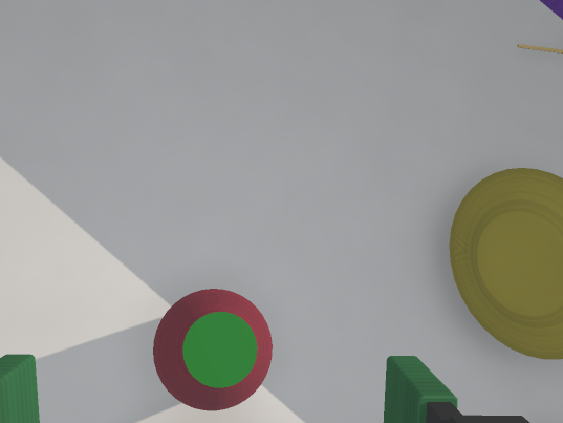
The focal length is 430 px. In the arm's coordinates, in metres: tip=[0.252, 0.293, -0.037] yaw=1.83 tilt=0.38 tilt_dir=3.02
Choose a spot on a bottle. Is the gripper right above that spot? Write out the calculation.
Bottle: pixel (212, 350)
Going straight down, the gripper lands at: (205, 383)
Gap right in the image ~ 0.002 m
Gap up in the image ~ 0.013 m
Image right, in the arm's axes = (cos(yaw), sin(yaw)) = (cos(1.83), sin(1.83)) = (-0.256, 0.967)
Image up, in the arm's axes = (-sin(yaw), cos(yaw)) = (-0.967, -0.256)
Move = gap right * image right + gap up * image up = 0.002 * (-0.256, 0.967) + 0.013 * (-0.967, -0.256) = (-0.013, -0.001) m
Goal = tip + move = (0.252, 0.293) + (-0.013, -0.001) = (0.239, 0.292) m
Length of the move = sqrt((-0.013)**2 + (-0.001)**2) = 0.013 m
Lined up (within 0.02 m)? 0.013 < 0.02, so yes
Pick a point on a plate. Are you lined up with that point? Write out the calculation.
Plate: pixel (524, 261)
Going straight down, the gripper lands at: (205, 383)
Gap right in the image ~ 0.264 m
Gap up in the image ~ 0.082 m
Image right, in the arm's axes = (cos(yaw), sin(yaw)) = (cos(1.83), sin(1.83)) = (-0.256, 0.967)
Image up, in the arm's axes = (-sin(yaw), cos(yaw)) = (-0.967, -0.256)
Move = gap right * image right + gap up * image up = 0.264 * (-0.256, 0.967) + 0.082 * (-0.967, -0.256) = (-0.147, 0.234) m
Goal = tip + move = (0.252, 0.293) + (-0.147, 0.234) = (0.105, 0.527) m
Length of the move = sqrt((-0.147)**2 + 0.234**2) = 0.276 m
Lined up (within 0.02 m)? 0.276 >= 0.02, so no
